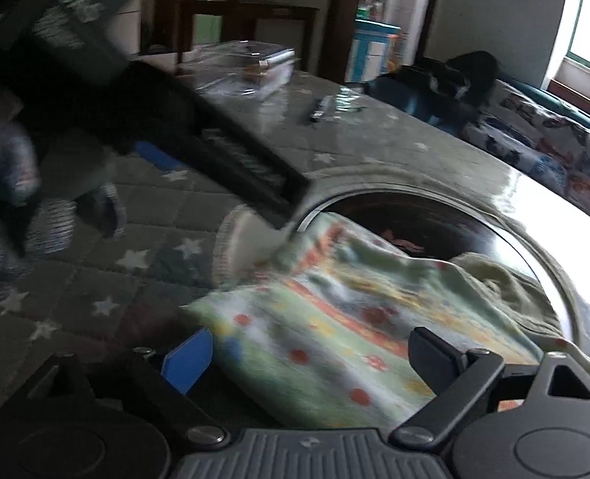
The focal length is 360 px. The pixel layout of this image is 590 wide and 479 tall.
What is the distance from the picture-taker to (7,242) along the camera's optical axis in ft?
0.33

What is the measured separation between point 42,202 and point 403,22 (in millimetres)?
4543

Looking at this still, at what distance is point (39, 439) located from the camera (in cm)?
4.4

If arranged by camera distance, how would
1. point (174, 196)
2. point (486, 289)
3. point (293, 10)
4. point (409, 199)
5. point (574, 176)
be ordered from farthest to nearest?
point (293, 10)
point (574, 176)
point (409, 199)
point (174, 196)
point (486, 289)

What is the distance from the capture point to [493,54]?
62.78 inches

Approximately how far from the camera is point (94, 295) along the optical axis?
0.664 ft

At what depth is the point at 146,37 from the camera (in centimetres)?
377.1

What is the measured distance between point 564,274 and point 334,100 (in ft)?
1.47

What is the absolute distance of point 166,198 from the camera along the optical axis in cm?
29.3

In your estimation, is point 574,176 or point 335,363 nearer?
point 335,363

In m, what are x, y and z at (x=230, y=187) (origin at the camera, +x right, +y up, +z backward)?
(-0.024, 0.019, -0.131)

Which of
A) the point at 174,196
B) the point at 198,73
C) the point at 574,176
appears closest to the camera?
the point at 174,196

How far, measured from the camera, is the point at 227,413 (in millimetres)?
157

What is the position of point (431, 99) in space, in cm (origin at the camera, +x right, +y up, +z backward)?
(58.0, 60.4, -136.9)

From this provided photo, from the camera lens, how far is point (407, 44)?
3.62m

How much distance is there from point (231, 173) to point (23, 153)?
7.3 cm

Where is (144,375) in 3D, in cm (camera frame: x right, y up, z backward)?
(-3.7, -3.3, -7.6)

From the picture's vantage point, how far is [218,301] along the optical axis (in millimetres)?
186

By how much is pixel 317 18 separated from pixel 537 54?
1.63 metres

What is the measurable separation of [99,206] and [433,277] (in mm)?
205

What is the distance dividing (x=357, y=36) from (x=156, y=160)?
126.80 inches

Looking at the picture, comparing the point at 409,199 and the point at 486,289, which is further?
the point at 409,199

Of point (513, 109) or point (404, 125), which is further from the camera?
point (513, 109)
